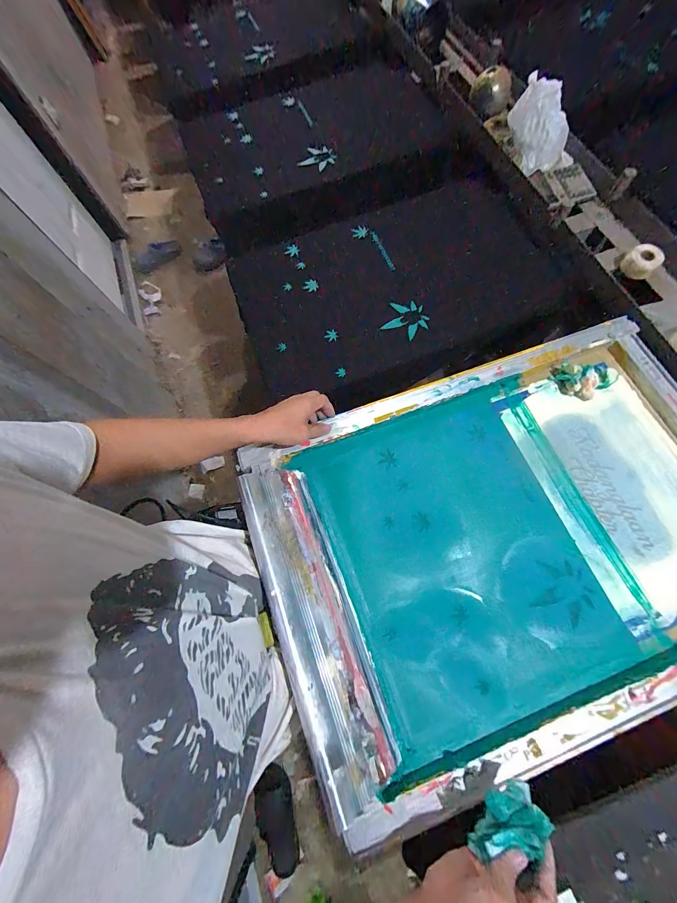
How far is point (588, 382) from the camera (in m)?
0.550
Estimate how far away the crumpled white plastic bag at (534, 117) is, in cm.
70.8
